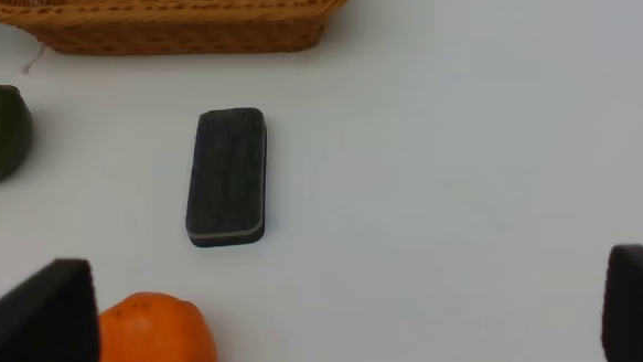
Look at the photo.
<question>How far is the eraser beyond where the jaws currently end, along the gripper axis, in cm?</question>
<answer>~30.3 cm</answer>
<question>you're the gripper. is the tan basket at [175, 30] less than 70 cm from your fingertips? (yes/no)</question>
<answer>yes</answer>
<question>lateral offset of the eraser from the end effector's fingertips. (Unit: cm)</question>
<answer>6.3 cm to the left</answer>
